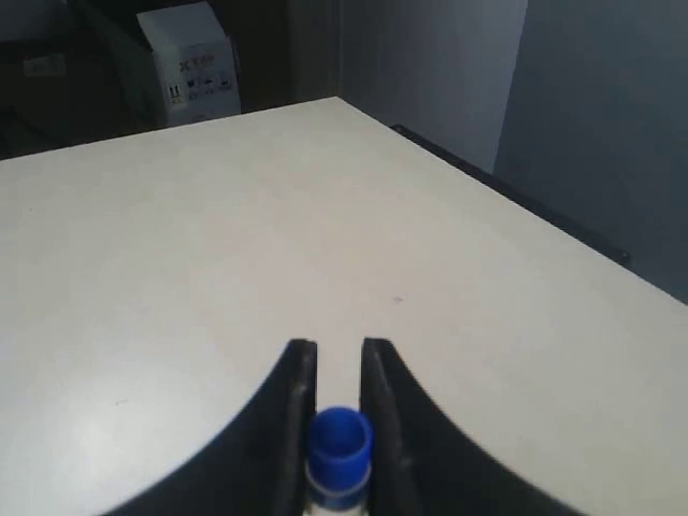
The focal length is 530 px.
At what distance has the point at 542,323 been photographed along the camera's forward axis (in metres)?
0.402

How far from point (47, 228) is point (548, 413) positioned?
17.35 inches

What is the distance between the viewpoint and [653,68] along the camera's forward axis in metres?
0.689

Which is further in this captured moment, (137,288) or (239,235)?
(239,235)

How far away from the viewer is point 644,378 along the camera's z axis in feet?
1.187

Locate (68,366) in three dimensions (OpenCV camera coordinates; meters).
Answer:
(-0.181, 0.086, 0.354)

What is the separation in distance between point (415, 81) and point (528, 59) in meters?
0.345

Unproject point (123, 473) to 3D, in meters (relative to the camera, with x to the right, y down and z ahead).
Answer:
(-0.120, 0.130, 0.293)

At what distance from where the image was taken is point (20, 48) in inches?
62.78

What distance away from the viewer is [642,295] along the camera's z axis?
433 mm

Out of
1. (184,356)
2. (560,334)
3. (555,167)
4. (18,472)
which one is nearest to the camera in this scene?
(18,472)

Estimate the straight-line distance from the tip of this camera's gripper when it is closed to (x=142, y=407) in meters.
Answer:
0.253

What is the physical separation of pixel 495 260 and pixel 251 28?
4.545 feet

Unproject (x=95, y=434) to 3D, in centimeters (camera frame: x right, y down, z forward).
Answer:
(-14.4, 11.6, 31.2)

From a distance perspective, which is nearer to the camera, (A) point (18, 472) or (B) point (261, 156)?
(A) point (18, 472)

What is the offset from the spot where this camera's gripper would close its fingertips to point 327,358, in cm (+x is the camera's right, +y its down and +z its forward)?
(-1.0, 5.3, 24.5)

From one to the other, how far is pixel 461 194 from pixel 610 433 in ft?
0.943

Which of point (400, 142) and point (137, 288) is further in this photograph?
point (400, 142)

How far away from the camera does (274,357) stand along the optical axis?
36.5 cm

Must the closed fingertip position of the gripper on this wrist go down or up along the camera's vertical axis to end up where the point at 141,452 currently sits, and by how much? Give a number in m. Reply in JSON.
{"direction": "down", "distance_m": 0.091}

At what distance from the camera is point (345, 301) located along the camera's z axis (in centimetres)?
41.4

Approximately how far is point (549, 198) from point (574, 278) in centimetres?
49.6

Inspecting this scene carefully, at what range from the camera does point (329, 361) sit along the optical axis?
1.192 ft

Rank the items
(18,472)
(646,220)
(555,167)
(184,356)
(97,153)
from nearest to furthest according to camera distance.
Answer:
(18,472)
(184,356)
(97,153)
(646,220)
(555,167)

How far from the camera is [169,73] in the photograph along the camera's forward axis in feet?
4.822

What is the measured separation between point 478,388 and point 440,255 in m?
0.145

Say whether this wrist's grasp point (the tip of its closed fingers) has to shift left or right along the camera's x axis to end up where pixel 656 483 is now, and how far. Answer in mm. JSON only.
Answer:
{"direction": "right", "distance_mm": 177}
